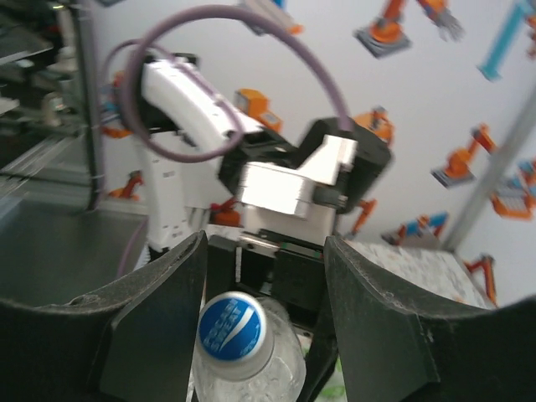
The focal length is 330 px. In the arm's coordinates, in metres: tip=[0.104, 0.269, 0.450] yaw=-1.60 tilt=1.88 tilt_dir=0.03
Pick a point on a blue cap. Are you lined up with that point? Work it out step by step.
Blue cap: at (232, 327)
Spot straight below the gripper: below the picture
Error right in the picture ≈ -0.010 m
Error up in the picture ≈ -0.035 m (measured in the arm's xy plane; from this camera angle, the point appears above the landing spot)
Picture right, in the arm's axes = (cos(yaw), sin(yaw)) = (cos(-1.60), sin(-1.60)) = (-0.029, -1.000)
Picture up, in the arm's axes = (-sin(yaw), cos(yaw)) = (1.000, -0.029)
Move = error right × picture right + error up × picture up = -0.010 × (-0.029, -1.000) + (-0.035) × (1.000, -0.029) = (-0.035, 0.011) m
Goal = tip + move = (0.104, 0.269) + (-0.035, 0.011) = (0.069, 0.280) m
Distance to move = √((-0.035)² + 0.011²) = 0.037 m
Lined up (within 0.02 m)? 0.037 ≥ 0.02, so no
